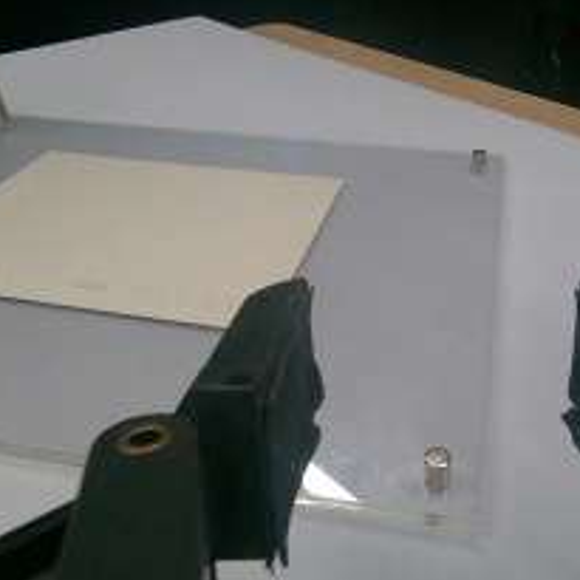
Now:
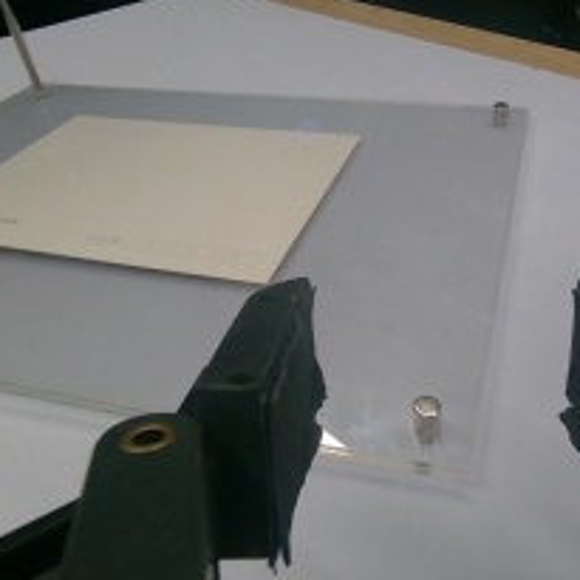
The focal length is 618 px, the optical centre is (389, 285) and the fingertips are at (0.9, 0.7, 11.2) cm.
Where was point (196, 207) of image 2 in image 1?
[182, 251]
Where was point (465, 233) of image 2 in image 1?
[450, 278]
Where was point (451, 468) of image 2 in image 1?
[461, 519]
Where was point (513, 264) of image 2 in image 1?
[499, 309]
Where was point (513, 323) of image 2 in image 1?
[506, 368]
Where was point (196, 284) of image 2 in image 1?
[189, 333]
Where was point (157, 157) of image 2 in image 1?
[136, 196]
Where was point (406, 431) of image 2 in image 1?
[416, 482]
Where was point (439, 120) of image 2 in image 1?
[421, 164]
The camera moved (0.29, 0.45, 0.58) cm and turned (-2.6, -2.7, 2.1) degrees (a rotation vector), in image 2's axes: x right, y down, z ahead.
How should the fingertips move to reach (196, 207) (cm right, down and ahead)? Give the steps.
Match in image 1: (182, 251)
Lens distortion: too large to triangulate
Depth ~ 28.9 cm
Right of the camera = (x - centre x) * depth / focal length = (196 - 389) * 28.9 / 618 = -9.0 cm
Down from the camera = (y - centre y) * depth / focal length = (207 - 285) * 28.9 / 618 = -3.6 cm
From the fingertips = (right, down, depth) - fingertips = (-9.0, -3.6, 28.9) - (0.9, 0.7, 11.2) = (-9.9, -4.3, 17.7) cm
Between the fingers? no
